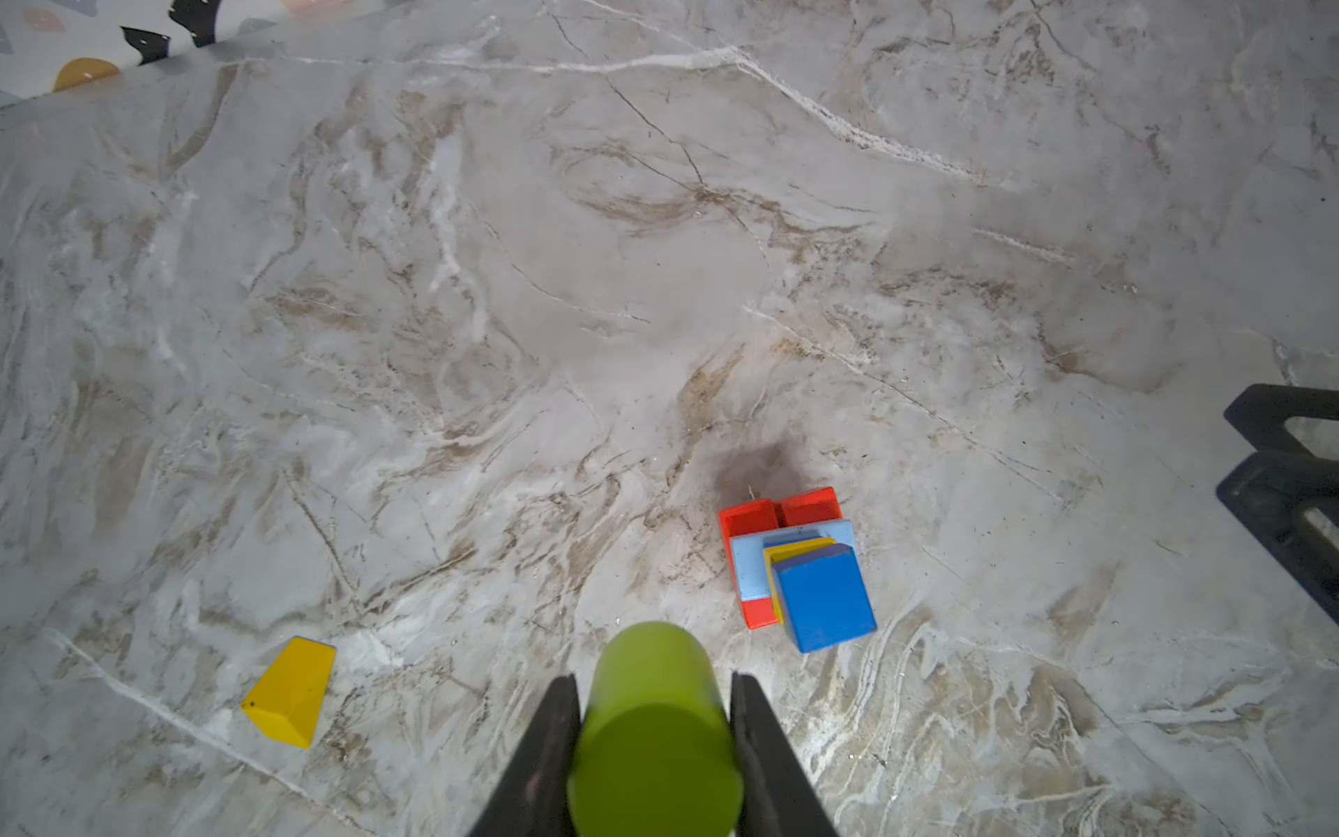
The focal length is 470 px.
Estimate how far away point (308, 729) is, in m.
0.287
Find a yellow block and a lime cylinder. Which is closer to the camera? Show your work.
Yellow block: pixel (281, 704), depth ≈ 27.2 cm
Lime cylinder: pixel (653, 780), depth ≈ 7.9 cm
Depths: 7.9 < 27.2
Closer: lime cylinder
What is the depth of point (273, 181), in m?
0.335
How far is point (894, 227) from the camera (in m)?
0.315
